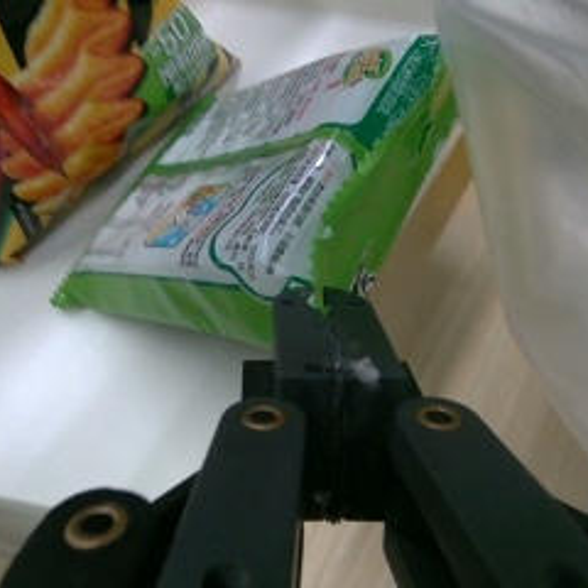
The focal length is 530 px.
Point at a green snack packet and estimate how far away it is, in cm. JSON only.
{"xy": [270, 221], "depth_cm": 11.6}
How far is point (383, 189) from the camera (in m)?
0.136
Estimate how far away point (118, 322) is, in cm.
20.2
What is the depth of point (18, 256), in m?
0.225
